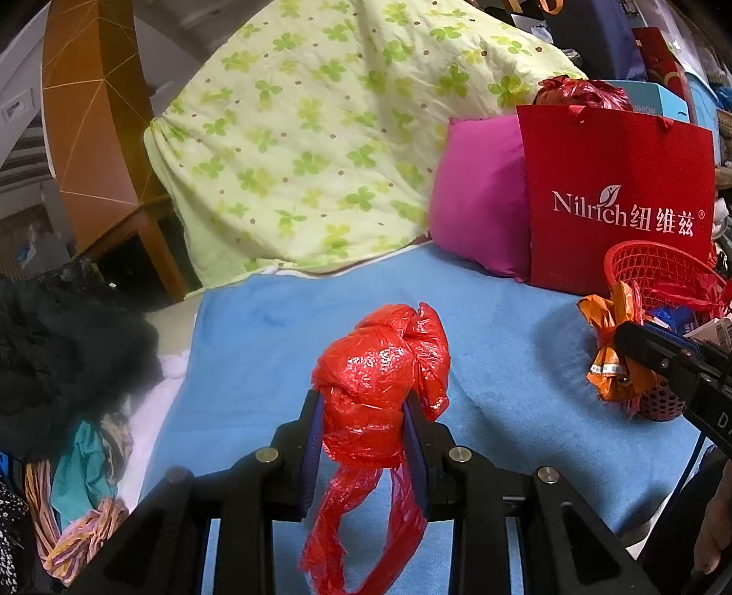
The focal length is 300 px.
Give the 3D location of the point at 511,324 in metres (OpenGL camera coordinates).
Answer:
(0.231, -0.040, -0.433)

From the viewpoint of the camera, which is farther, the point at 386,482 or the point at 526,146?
the point at 526,146

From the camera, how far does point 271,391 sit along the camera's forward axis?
457 mm

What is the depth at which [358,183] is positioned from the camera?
1.005m

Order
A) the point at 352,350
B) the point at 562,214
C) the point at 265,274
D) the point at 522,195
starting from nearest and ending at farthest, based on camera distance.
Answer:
the point at 352,350 → the point at 562,214 → the point at 522,195 → the point at 265,274

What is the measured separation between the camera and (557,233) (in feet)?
1.339

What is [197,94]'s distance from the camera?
2.750 feet

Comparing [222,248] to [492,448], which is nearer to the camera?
[492,448]

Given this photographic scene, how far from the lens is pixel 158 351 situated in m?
0.688

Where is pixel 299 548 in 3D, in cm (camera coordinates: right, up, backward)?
(-6.6, -25.0, -21.6)

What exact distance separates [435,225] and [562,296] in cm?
38.2

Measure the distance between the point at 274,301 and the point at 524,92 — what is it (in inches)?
31.91

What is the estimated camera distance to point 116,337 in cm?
49.7

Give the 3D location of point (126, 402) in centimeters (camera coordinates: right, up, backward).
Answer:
(-57.7, -23.9, -51.3)

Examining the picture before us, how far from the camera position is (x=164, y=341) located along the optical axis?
70.8 cm

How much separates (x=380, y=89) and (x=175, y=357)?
3.508 ft

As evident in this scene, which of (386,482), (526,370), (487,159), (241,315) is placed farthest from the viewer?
(241,315)

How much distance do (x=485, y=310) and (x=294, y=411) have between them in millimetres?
351

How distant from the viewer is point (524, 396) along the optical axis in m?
0.312

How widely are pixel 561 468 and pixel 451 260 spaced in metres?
0.552

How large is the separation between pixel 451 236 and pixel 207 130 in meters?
0.955

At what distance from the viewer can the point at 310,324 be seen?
617 mm

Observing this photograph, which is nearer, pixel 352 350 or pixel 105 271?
pixel 352 350
